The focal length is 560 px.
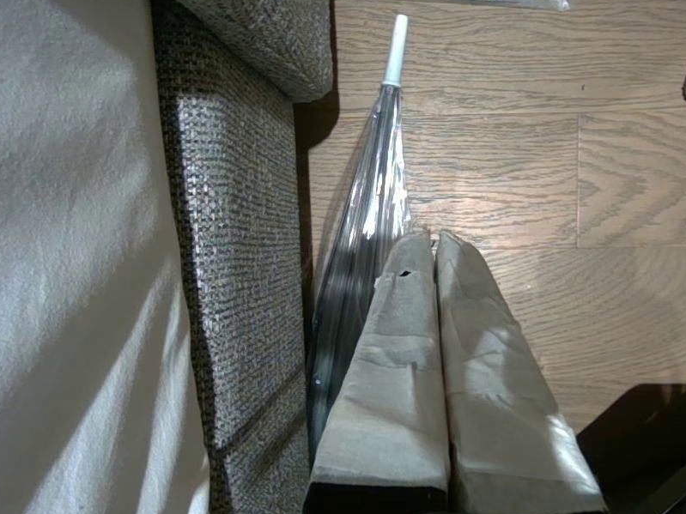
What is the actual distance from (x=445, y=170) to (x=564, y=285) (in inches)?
6.44

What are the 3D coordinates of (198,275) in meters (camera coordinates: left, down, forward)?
(0.066, 0.009, 0.259)

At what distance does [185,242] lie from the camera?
10.04 inches

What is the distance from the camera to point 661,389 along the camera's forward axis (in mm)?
535

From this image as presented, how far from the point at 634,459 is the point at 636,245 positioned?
0.710 feet

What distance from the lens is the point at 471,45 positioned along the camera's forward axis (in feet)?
1.766

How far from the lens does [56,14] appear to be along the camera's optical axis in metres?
0.161

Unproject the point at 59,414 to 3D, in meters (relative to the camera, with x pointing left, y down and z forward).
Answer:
(0.076, 0.043, 0.153)

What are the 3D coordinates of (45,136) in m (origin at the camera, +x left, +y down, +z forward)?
(0.079, -0.032, 0.155)

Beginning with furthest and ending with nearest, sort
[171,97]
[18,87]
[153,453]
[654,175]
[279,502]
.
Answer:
[654,175]
[279,502]
[171,97]
[153,453]
[18,87]

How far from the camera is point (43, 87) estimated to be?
0.510 feet

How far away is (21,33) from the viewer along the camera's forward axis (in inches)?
5.79

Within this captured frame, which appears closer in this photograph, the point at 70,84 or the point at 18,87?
the point at 18,87

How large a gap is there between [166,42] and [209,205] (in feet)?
0.233

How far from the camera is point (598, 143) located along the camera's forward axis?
0.530 meters

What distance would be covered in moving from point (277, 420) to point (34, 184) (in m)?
0.245

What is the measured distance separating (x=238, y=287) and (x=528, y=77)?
1.272 feet

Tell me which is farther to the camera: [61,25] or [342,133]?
[342,133]

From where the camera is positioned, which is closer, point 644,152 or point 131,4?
point 131,4

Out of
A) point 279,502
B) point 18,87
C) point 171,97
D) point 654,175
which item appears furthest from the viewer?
point 654,175

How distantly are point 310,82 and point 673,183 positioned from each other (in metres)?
0.374

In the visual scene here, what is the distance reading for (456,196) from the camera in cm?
54.7

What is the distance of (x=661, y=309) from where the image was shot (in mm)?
531
